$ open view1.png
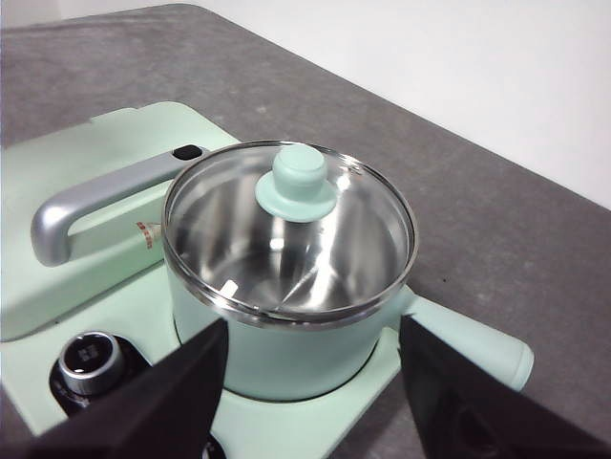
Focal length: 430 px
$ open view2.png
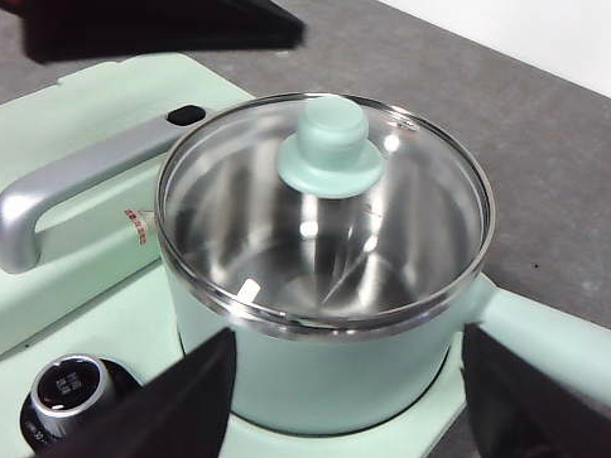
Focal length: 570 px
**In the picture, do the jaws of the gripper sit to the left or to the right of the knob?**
right

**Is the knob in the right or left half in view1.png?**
left

